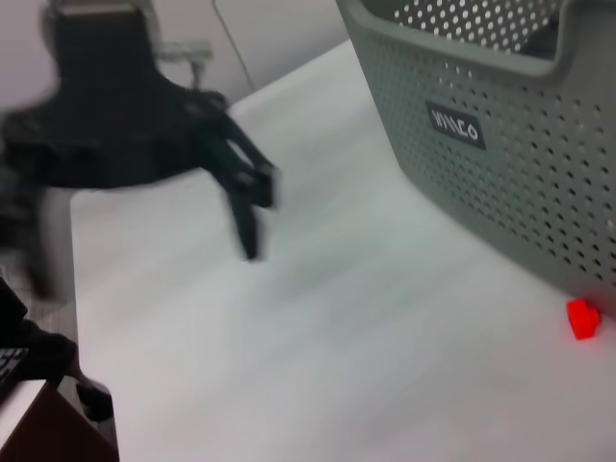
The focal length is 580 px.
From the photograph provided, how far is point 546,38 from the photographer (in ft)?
1.633

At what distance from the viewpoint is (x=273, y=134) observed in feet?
2.261

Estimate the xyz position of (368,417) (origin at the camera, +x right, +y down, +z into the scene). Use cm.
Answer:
(3.2, 10.7, 34.0)

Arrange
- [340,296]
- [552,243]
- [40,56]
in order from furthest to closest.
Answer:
[40,56]
[340,296]
[552,243]

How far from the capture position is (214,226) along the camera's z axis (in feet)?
1.901

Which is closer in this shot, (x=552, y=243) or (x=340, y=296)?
(x=552, y=243)

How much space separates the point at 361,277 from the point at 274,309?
7.1 centimetres

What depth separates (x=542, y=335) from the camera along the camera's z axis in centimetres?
33.6

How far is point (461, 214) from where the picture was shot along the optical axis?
41.3cm

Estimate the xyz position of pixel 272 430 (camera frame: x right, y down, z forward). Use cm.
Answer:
(-2.5, 12.1, 36.0)

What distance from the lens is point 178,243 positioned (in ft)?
1.910

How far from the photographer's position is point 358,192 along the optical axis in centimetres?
52.3

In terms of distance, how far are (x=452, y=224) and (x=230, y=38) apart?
524 mm

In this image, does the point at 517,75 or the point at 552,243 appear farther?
the point at 552,243

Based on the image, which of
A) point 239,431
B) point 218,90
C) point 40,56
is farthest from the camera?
point 218,90

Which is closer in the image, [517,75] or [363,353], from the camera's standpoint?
[517,75]

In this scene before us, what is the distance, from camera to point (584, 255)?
300mm

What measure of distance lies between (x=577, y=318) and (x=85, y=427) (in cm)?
78.7

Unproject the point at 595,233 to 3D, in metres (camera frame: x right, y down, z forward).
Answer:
(0.137, 0.000, 0.285)

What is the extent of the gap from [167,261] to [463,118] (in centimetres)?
33.8

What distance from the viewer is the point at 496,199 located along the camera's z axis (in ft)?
1.147

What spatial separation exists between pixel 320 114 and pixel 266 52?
230 mm

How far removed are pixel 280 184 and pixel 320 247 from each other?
0.130m
